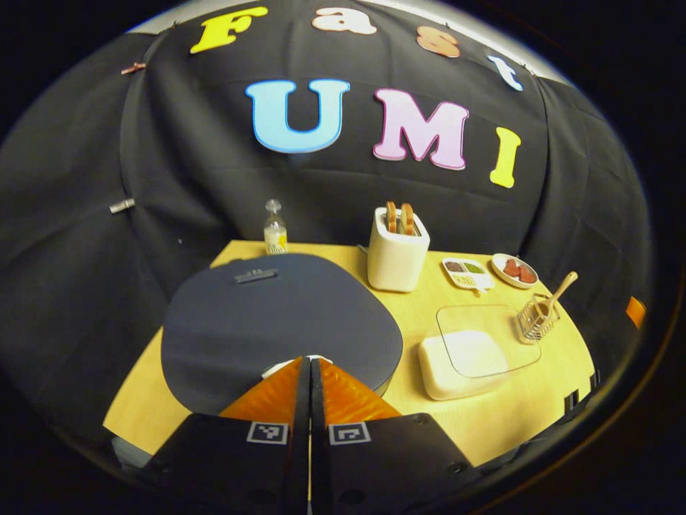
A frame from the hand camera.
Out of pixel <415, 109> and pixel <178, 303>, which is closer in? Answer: pixel <178, 303>
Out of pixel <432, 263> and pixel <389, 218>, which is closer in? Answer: pixel <389, 218>
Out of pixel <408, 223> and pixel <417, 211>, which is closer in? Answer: pixel <408, 223>
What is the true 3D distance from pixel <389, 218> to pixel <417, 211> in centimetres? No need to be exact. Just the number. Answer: 30
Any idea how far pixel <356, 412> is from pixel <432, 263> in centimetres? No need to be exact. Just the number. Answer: 68
